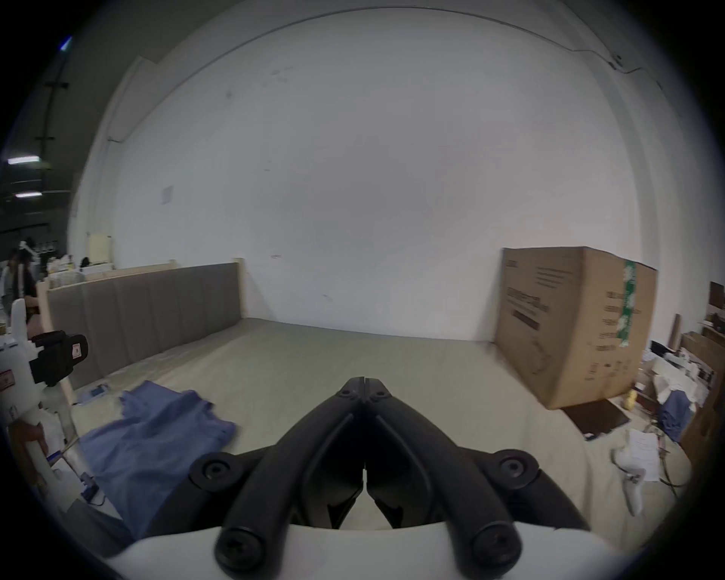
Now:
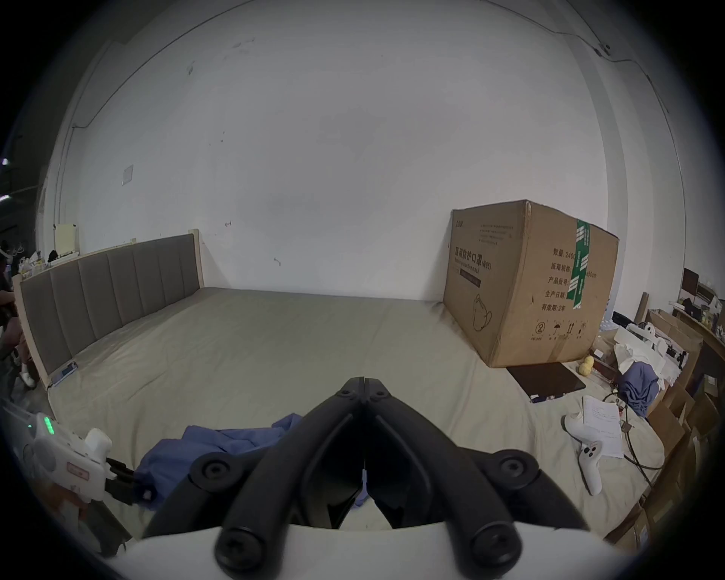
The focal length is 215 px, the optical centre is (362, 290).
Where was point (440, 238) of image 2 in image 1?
[492, 277]
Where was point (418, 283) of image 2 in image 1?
[470, 323]
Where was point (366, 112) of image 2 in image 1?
[416, 148]
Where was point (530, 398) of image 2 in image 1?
[585, 436]
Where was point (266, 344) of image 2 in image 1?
[326, 389]
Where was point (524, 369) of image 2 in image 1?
[577, 408]
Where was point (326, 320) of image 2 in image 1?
[383, 363]
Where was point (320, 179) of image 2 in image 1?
[373, 217]
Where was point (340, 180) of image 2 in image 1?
[394, 218]
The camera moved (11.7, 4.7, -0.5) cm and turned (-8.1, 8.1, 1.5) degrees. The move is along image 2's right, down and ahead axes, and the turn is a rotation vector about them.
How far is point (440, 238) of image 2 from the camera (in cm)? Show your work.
Same point in image 1: (492, 277)
Lens distortion: too large to triangulate
Estimated depth: about 105.2 cm
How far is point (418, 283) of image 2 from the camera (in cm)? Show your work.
Same point in image 1: (470, 323)
Lens distortion: too large to triangulate
Estimated depth: about 113.0 cm
